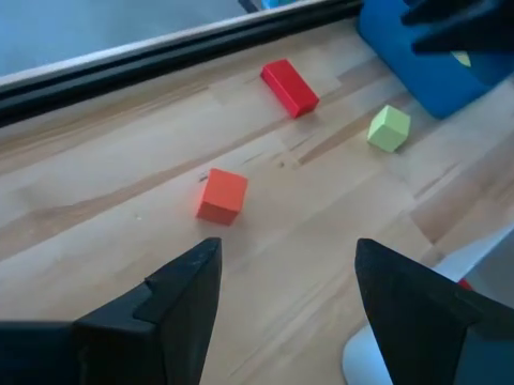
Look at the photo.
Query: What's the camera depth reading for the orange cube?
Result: 255 mm
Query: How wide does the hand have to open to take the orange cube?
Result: 30 mm
